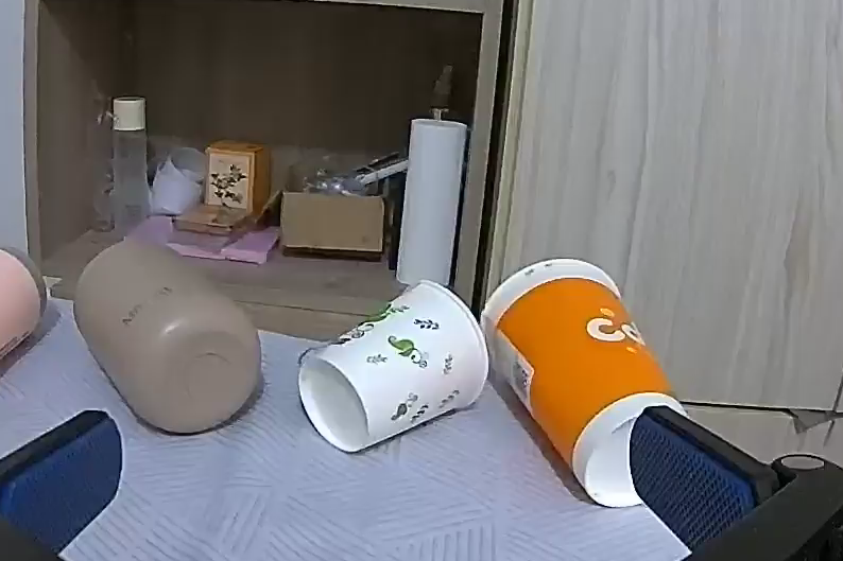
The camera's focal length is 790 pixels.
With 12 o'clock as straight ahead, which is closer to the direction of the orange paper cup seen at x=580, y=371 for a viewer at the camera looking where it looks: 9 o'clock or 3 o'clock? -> 3 o'clock
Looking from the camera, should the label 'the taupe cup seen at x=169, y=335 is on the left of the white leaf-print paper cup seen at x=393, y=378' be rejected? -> no
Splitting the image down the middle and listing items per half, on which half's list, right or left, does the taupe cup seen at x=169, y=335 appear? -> left
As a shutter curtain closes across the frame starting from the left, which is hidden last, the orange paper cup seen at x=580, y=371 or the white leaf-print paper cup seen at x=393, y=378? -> the orange paper cup
